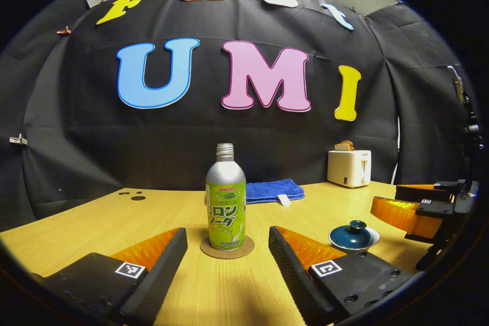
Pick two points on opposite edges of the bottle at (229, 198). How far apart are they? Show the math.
Real span ≈ 6.3 cm
Edges: (205, 198), (245, 199)
Span in the image = √((245 - 205)² + (199 - 198)²) = 40 px
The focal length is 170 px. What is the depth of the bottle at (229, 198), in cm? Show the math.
Depth = focal length × real span / span in the image = 170 × 6.3 / 40 = 26.8 cm
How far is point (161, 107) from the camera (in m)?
0.573
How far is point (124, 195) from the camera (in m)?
0.588
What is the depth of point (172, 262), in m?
0.097
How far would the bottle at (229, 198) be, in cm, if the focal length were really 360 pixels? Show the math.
Depth = focal length × real span / span in the image = 360 × 6.3 / 40 = 56.7 cm
